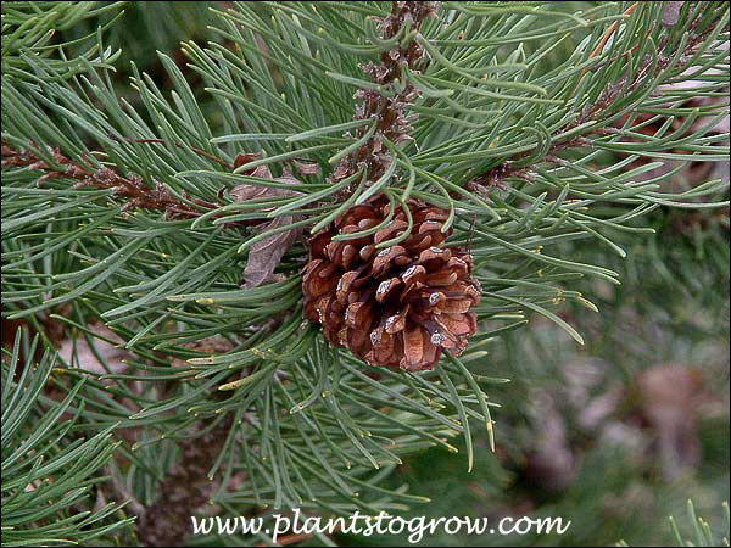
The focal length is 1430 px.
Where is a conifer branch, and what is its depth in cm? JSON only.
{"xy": [591, 110], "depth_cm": 34.0}
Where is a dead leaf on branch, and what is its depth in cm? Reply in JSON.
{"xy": [274, 241], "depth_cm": 34.5}
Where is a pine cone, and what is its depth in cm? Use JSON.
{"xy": [391, 288], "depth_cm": 33.0}
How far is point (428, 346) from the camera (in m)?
0.34
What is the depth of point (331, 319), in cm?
33.8
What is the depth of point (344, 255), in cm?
33.3
